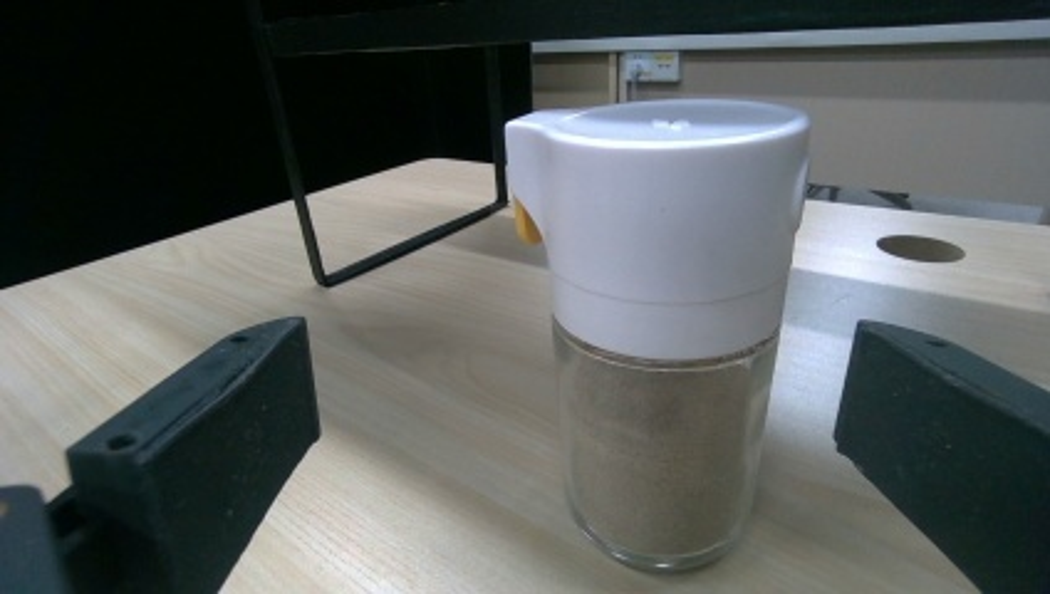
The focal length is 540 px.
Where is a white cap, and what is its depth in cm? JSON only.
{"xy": [657, 184], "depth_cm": 10.7}
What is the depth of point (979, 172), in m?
1.281
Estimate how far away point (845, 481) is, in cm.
19.3
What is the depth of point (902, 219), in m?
0.423
